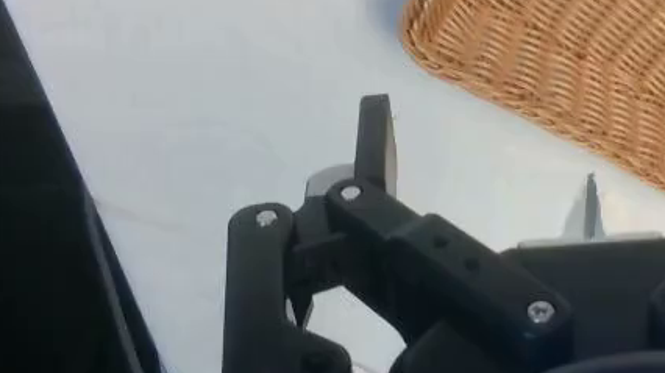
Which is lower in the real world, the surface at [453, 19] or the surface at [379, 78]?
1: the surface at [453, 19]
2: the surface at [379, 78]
2
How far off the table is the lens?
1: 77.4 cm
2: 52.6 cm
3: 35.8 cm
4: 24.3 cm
2
